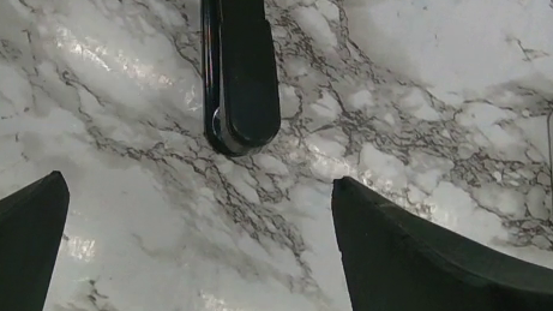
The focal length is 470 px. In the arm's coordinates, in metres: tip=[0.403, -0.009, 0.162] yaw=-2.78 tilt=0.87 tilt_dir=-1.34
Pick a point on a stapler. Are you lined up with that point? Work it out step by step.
Stapler: at (242, 118)
Spot straight below the gripper: (173, 153)
Error right in the picture ≈ 0.030 m
Error up in the picture ≈ 0.022 m
Picture right, in the arm's axes = (cos(yaw), sin(yaw)) = (cos(-2.78), sin(-2.78)) = (-0.935, -0.354)
Picture up, in the arm's axes = (-sin(yaw), cos(yaw)) = (0.354, -0.935)
Move = error right · picture right + error up · picture up = 0.030 · (-0.935, -0.354) + 0.022 · (0.354, -0.935) = (-0.020, -0.031) m
New position = tip + move = (0.403, -0.009) + (-0.020, -0.031) = (0.383, -0.040) m
Length of the move = √((-0.020)² + (-0.031)²) = 0.037 m
Lined up (within 0.02 m)? 0.037 ≥ 0.02, so no
